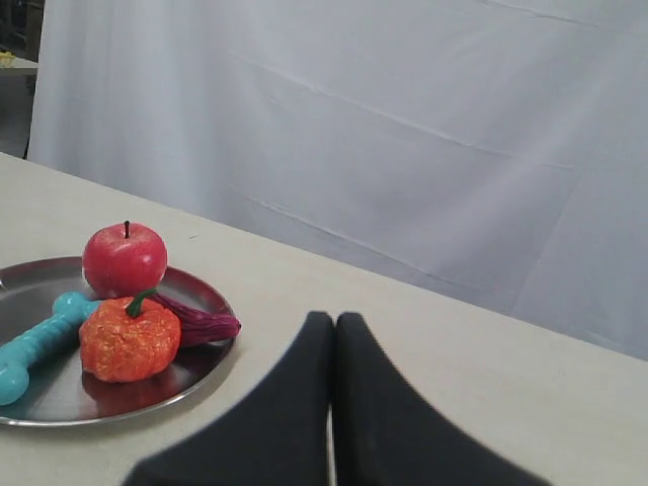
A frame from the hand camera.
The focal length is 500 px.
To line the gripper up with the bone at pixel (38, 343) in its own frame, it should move 23cm to the left and 16cm down.
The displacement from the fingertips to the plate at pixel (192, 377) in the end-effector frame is 11cm to the left, 20cm down and 26cm forward.
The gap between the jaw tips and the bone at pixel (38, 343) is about 38cm.
